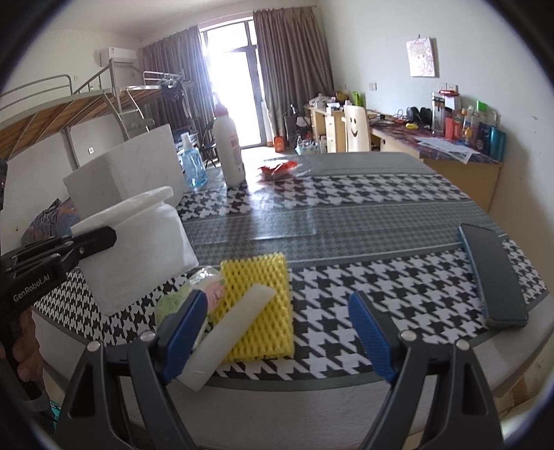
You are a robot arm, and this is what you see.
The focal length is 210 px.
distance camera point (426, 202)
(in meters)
It's 0.29 m away.
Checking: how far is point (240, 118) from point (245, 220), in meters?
I get 3.79 m.
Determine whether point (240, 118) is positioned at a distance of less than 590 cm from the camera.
Yes.
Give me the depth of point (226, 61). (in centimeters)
It's about 273 cm away.
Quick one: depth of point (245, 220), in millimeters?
Depth: 307 mm.
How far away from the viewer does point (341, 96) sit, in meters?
Estimated at 2.35 m.
